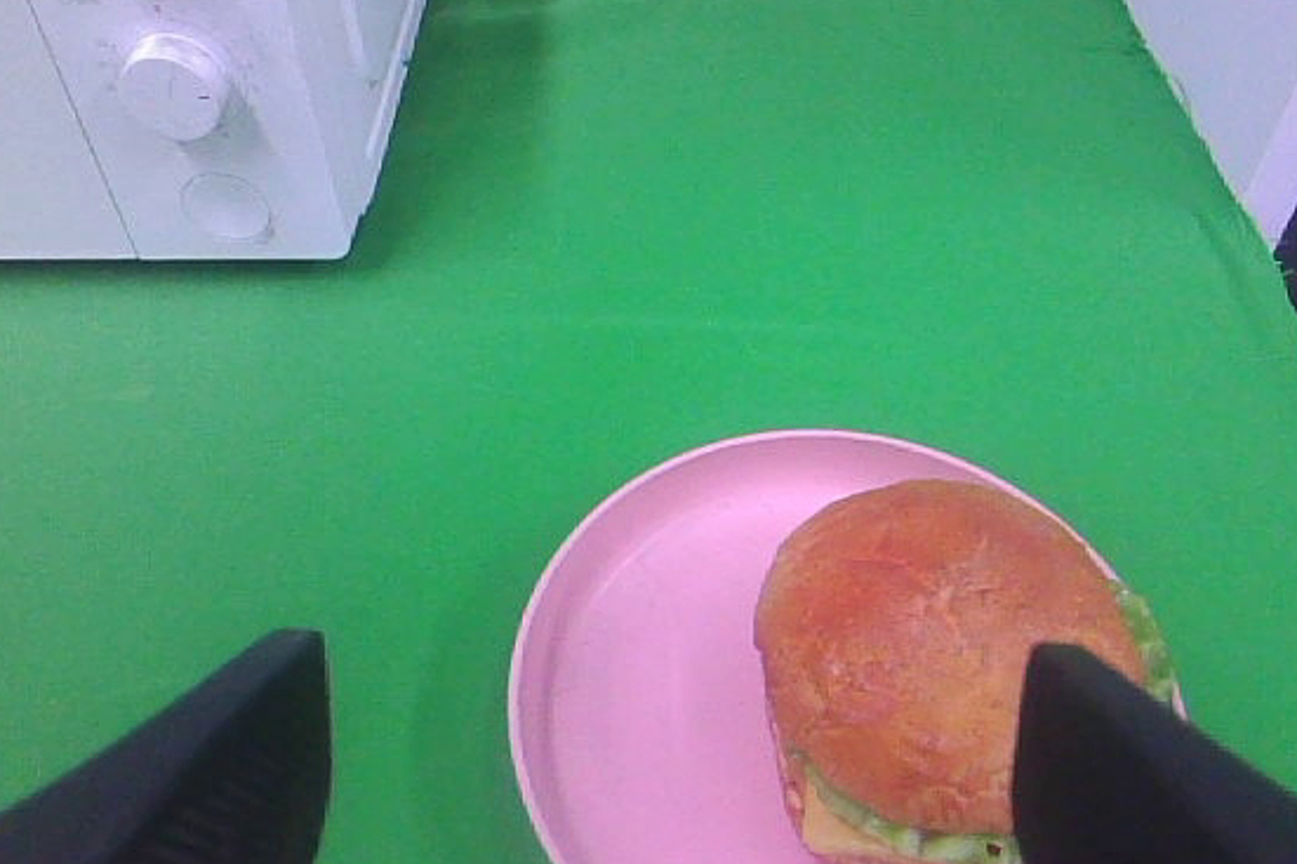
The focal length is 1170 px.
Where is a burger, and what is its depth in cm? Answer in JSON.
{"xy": [942, 655], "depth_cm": 29.4}
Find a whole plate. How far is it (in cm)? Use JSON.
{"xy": [639, 716], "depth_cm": 37.9}
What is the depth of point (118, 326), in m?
0.514
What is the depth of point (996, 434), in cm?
47.0
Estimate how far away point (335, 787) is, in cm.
37.0
